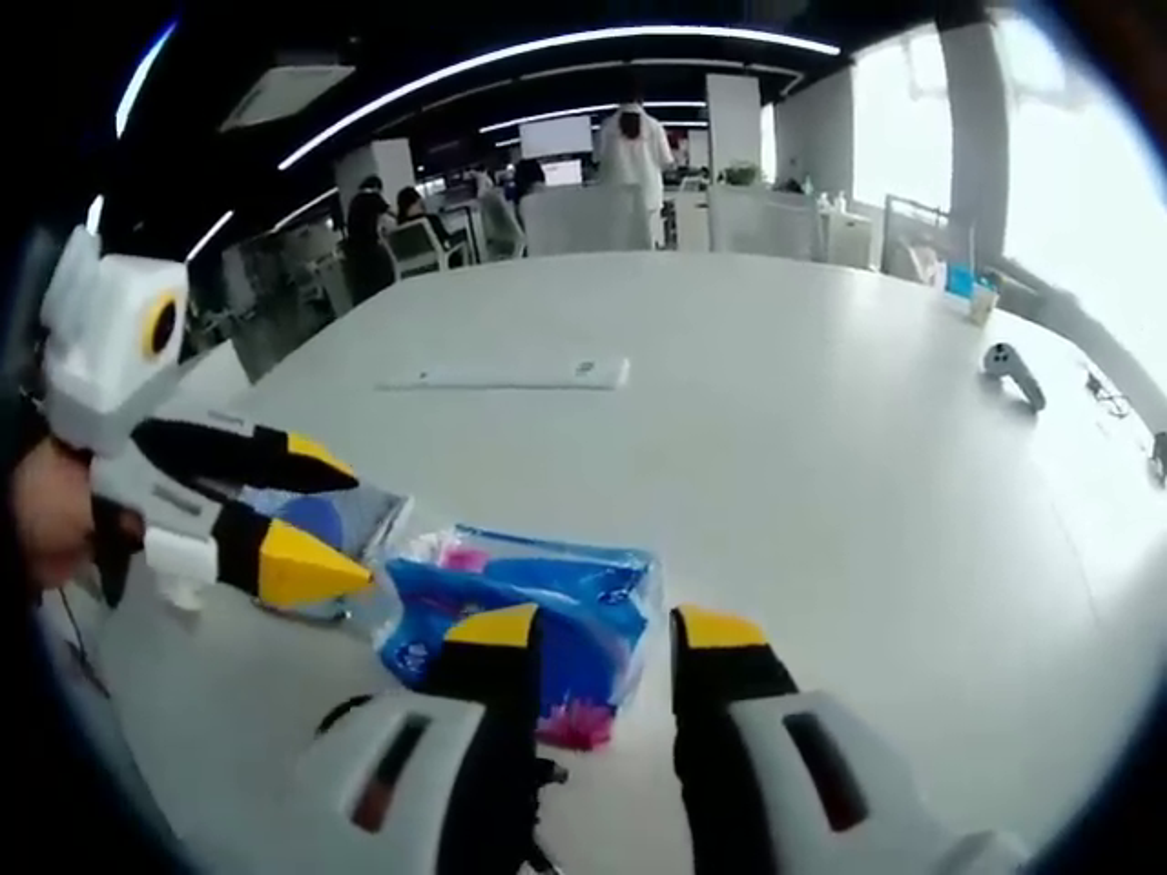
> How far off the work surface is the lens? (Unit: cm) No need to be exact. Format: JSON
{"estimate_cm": 19}
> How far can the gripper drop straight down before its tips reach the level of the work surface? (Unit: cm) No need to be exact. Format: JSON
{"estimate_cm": 6}
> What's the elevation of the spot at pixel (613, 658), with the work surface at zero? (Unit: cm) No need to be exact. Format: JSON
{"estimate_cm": 2}
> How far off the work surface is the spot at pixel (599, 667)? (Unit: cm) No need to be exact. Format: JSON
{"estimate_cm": 2}
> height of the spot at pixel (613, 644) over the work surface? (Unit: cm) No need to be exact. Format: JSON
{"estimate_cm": 3}
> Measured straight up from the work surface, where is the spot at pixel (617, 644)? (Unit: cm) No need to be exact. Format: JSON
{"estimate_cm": 3}
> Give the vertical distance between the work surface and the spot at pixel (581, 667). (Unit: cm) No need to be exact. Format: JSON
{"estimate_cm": 2}
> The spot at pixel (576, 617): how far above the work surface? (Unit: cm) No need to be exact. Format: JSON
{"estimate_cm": 3}
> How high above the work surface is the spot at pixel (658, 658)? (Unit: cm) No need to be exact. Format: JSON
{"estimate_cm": 0}
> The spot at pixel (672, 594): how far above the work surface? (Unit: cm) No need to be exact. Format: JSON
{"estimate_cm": 0}
